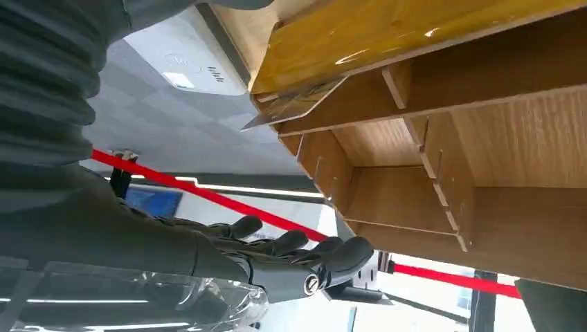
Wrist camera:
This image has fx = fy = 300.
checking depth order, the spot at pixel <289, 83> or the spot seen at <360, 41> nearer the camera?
the spot seen at <360, 41>
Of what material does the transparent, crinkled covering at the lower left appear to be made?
Clear plastic
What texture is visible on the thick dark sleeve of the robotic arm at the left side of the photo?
The sleeve has a series of raised, rounded ridges.
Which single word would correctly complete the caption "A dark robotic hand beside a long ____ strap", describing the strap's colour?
Red
